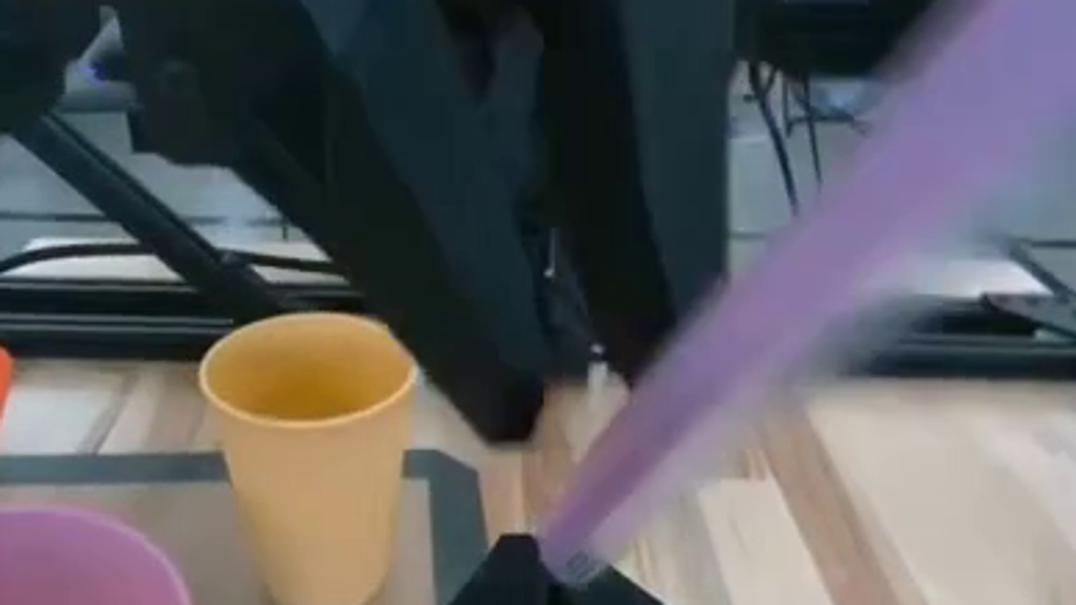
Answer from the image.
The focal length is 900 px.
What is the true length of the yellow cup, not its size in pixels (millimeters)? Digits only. 118
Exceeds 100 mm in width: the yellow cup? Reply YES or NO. NO
